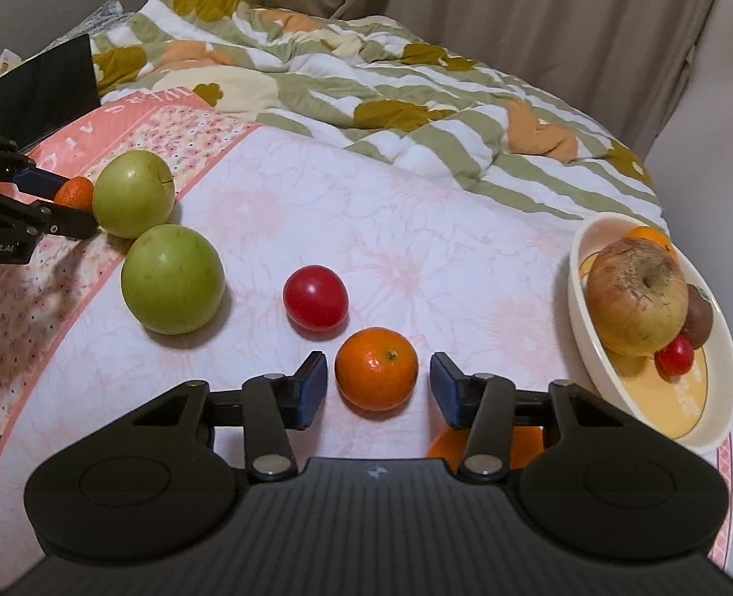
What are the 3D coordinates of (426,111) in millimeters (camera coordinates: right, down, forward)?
(127, -393, 684)

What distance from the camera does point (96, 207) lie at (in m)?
0.17

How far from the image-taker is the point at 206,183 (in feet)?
0.74

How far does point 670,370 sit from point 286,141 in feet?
1.11

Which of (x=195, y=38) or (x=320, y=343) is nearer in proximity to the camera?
(x=320, y=343)

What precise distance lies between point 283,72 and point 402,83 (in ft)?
0.94

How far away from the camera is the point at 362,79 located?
0.70 metres

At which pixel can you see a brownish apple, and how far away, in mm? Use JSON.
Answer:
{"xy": [639, 304], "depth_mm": 155}

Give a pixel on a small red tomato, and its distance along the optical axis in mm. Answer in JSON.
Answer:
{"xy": [676, 354], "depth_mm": 179}

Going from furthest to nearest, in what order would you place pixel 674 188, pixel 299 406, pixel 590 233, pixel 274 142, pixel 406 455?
pixel 674 188
pixel 274 142
pixel 590 233
pixel 406 455
pixel 299 406

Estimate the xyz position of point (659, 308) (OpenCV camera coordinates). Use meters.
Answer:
(0.160, 0.009, 0.149)

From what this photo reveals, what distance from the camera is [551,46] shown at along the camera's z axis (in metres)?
0.91

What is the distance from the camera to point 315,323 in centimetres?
17.0

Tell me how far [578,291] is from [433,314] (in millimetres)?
86

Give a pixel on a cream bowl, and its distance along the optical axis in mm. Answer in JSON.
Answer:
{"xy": [579, 287], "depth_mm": 182}

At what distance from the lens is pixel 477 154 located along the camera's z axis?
1.924 ft

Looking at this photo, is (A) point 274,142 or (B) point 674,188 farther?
(B) point 674,188

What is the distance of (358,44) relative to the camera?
0.82m

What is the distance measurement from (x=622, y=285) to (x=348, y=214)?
173mm

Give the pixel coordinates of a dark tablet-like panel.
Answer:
[45, 93]

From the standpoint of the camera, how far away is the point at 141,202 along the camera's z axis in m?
0.17
